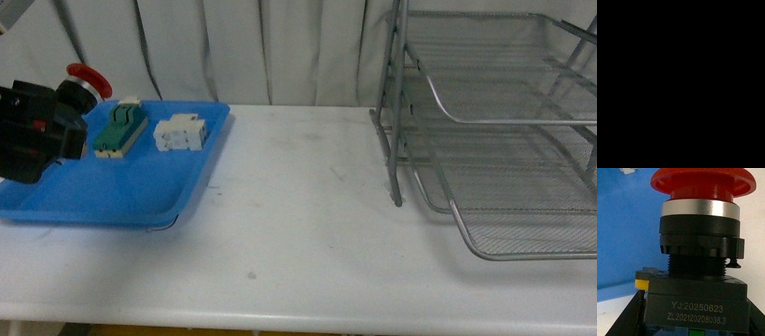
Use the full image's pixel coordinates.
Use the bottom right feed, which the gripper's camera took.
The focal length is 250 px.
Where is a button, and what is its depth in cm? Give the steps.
Location: (702, 186)
Edges: (651, 178), (755, 182)
Span in the image = √((755 - 651)² + (182 - 178)²) = 104 px
Real span ≈ 3.4 cm
Depth = focal length × real span / span in the image = 250 × 3.4 / 104 = 8.2 cm
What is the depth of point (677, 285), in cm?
7.4
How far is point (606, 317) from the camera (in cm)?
29.3
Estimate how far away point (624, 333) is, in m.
0.073
